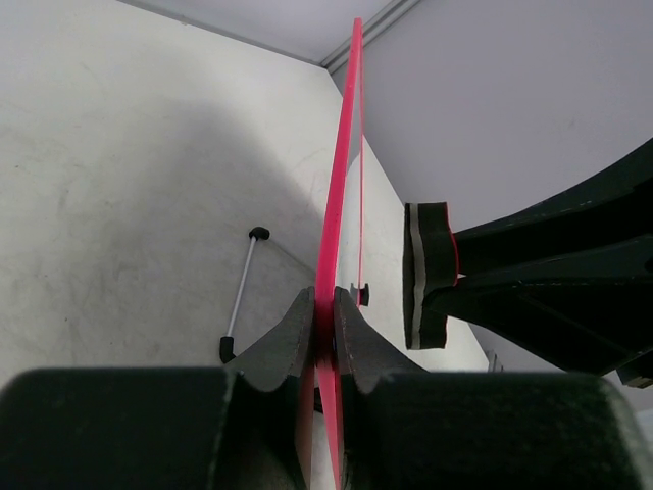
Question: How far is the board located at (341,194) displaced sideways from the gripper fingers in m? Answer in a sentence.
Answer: To be in line with the board located at (341,194), the fingertips should slide 0.007 metres right.

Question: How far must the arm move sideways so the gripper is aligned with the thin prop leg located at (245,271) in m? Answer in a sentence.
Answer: Measured left/right from the fingertips, the thin prop leg located at (245,271) sits 0.078 metres left.

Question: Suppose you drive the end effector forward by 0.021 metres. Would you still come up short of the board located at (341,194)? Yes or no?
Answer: Yes.

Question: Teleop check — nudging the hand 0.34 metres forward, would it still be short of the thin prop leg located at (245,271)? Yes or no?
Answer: No.

